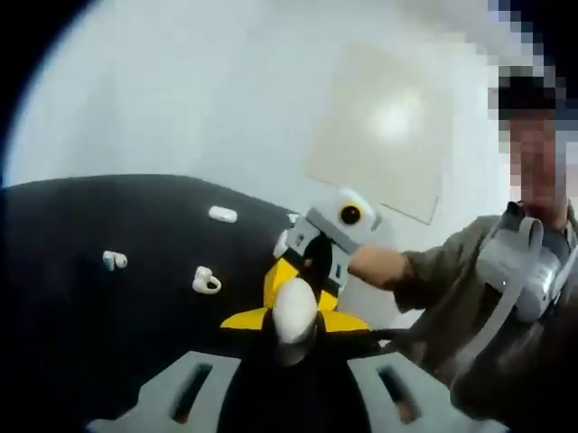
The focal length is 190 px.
The camera's distance to the spot at pixel (416, 278) comes out to 31.0 centimeters.
Of the spot at pixel (194, 257) and the spot at pixel (412, 95), the camera is closer to the spot at pixel (194, 257).
The spot at pixel (192, 237) and the spot at pixel (194, 103) differ in depth, and the closer of them is the spot at pixel (192, 237).
Straight-line distance, the spot at pixel (194, 257) to the spot at pixel (424, 189): 83.1 centimeters.
The spot at pixel (424, 189) lies at roughly 66.5 centimeters from the camera.
The distance from the camera to the spot at pixel (310, 72) is 65.6 centimeters.
